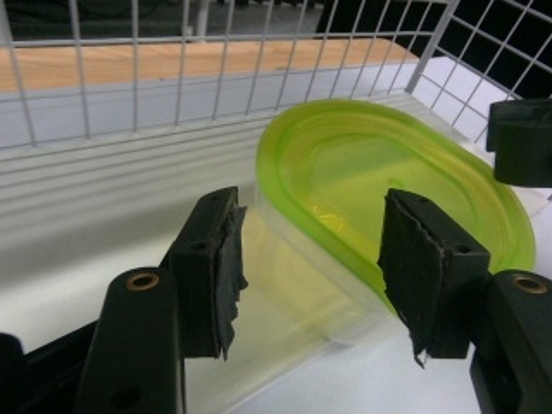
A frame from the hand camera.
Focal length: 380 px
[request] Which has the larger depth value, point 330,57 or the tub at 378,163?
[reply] Point 330,57, it's more distant.
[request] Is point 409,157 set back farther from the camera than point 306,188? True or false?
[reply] True.
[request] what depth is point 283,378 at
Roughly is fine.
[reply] Maybe 156 millimetres.
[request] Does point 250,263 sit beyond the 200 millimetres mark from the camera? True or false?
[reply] False.
